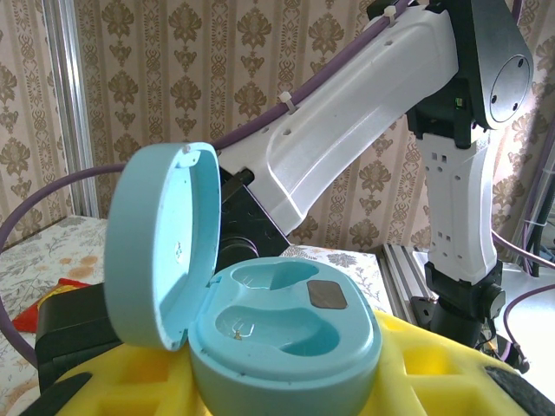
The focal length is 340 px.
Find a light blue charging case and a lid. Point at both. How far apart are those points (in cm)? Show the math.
Light blue charging case: at (282, 329), depth ≈ 7.5 cm
Lid: at (159, 197), depth ≈ 6.0 cm
Gap across the image ≈ 3.6 cm
Depth gap = 7.5 − 6.0 = 1.5 cm
Total distance = √(gap across the image² + depth gap²) = √(3.6² + 1.5²) = 3.9 cm
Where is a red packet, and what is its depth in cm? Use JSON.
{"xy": [26, 321], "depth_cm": 44.8}
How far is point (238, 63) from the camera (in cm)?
68.5
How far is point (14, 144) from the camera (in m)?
0.63
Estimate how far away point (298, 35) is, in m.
0.66
